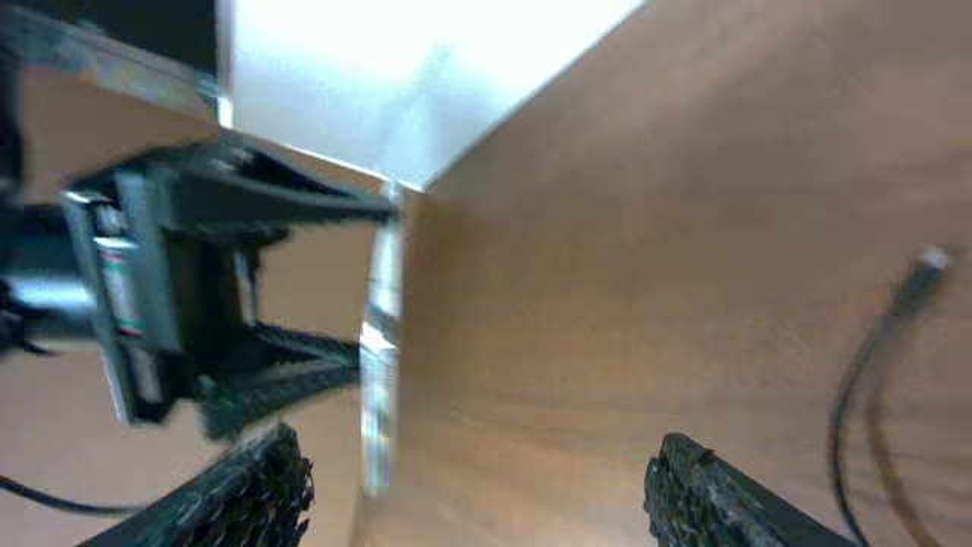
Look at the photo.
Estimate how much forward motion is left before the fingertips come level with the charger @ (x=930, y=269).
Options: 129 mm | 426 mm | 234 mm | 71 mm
129 mm
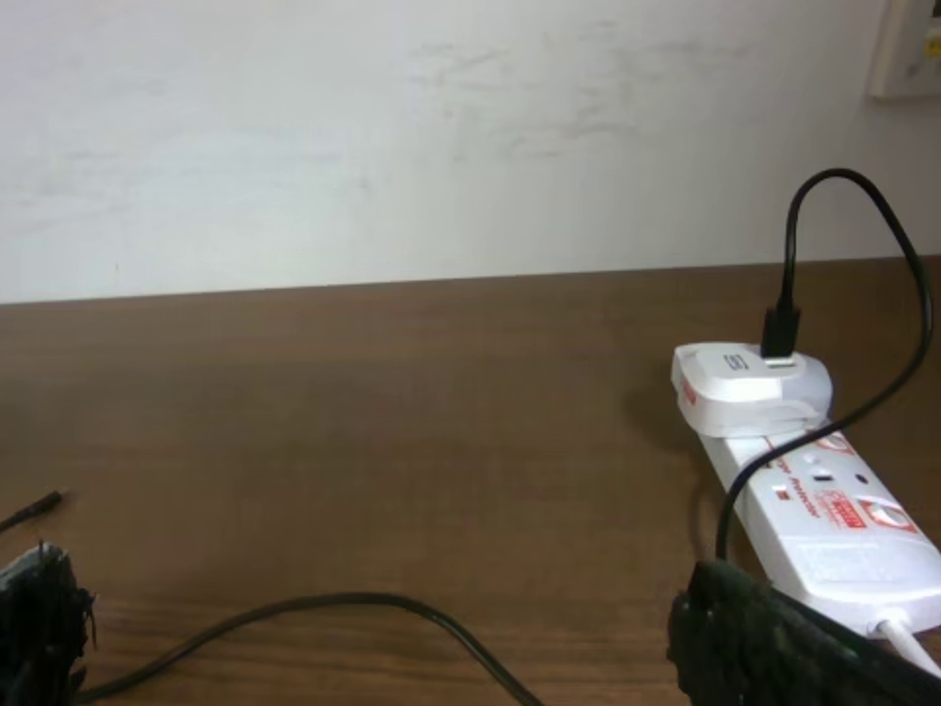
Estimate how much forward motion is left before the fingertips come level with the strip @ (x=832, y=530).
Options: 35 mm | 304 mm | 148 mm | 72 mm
148 mm
